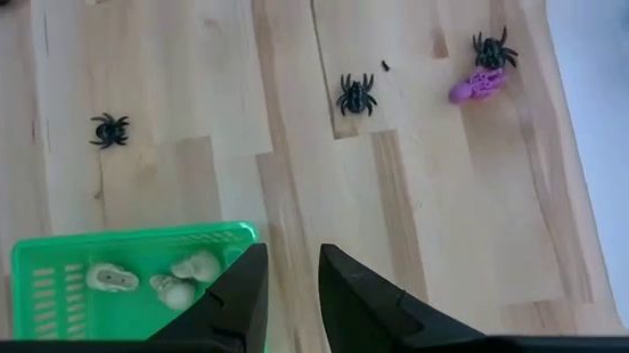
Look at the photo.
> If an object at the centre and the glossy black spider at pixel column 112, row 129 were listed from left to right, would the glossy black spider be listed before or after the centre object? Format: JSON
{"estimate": "before"}
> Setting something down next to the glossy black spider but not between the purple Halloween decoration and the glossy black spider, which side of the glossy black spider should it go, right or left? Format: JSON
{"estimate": "left"}
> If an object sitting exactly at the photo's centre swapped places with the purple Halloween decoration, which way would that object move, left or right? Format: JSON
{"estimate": "right"}
